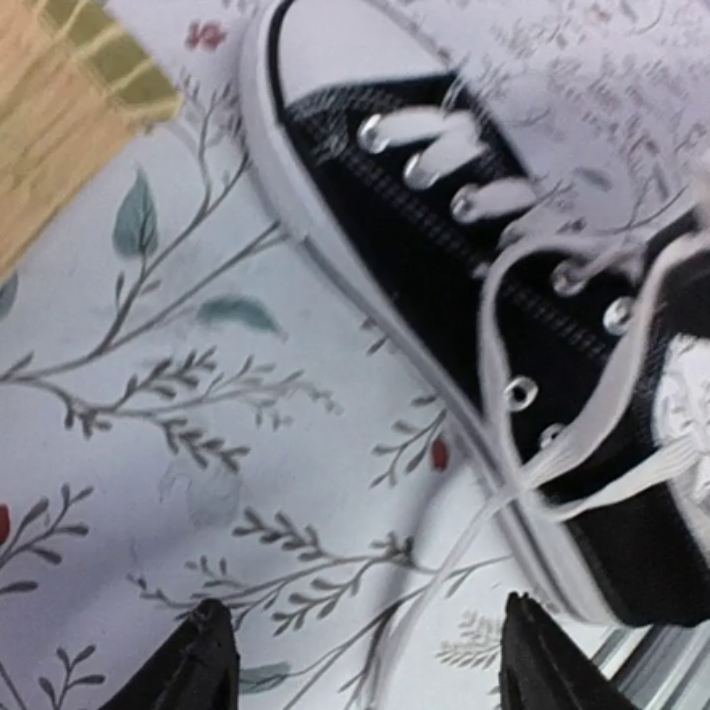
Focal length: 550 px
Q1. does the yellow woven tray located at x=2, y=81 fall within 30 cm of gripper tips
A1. Yes

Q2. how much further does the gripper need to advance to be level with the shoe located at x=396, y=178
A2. 92 mm

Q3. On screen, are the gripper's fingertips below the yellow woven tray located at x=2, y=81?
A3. Yes

